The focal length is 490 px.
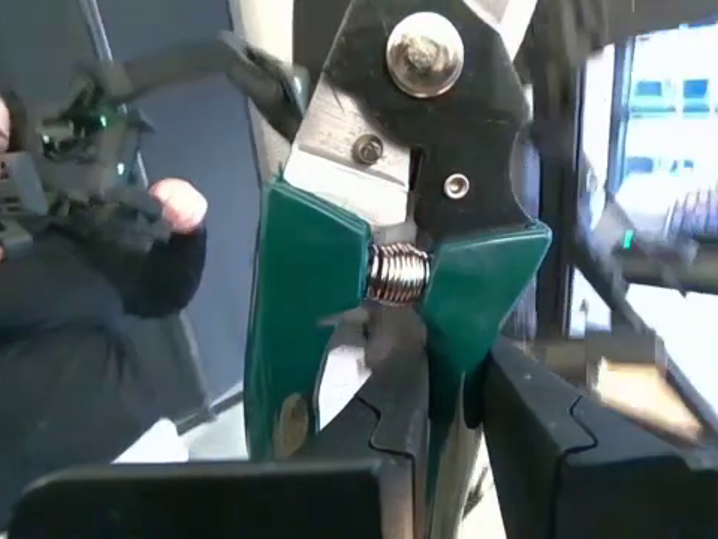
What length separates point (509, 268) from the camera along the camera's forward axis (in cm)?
8.8

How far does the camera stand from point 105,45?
5.476ft

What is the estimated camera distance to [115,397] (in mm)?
691

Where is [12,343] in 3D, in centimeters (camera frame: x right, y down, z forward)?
(-41.3, 8.9, 62.6)

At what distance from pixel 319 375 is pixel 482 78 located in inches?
2.54

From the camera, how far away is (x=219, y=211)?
207.0cm

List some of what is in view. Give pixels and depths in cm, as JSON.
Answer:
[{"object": "person", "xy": [38, 337], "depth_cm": 64.5}, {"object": "shears", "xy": [446, 381], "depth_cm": 9.4}]

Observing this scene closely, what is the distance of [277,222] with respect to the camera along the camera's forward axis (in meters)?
0.091

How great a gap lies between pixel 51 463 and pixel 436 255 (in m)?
0.669

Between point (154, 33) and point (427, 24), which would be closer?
point (427, 24)

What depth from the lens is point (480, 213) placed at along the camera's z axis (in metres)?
0.091

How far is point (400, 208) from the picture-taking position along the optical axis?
0.300 feet

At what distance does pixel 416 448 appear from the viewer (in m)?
0.061

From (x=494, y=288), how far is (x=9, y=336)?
699 mm

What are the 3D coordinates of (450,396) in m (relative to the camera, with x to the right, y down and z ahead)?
(0.018, 0.025, 0.094)

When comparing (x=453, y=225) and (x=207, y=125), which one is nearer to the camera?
(x=453, y=225)

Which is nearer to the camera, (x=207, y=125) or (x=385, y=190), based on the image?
(x=385, y=190)

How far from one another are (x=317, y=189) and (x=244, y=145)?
213.5 centimetres
